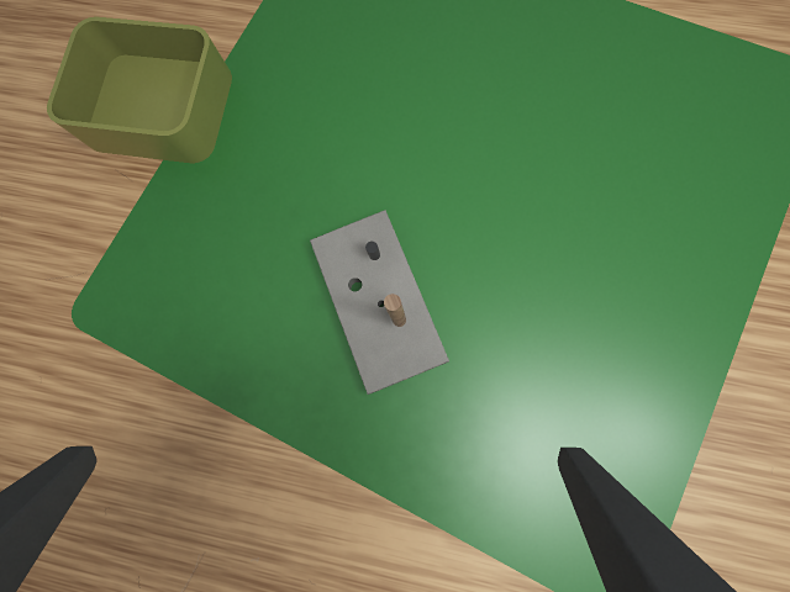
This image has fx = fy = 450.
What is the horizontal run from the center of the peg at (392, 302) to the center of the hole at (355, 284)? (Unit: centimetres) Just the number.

3.4

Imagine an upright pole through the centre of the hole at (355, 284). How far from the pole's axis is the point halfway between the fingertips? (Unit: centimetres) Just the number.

7.7

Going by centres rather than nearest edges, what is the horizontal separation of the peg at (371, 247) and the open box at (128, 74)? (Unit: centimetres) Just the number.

19.1

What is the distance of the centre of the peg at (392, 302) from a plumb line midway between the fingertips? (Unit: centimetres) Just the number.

5.3

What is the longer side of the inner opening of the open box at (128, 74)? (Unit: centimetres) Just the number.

8.8

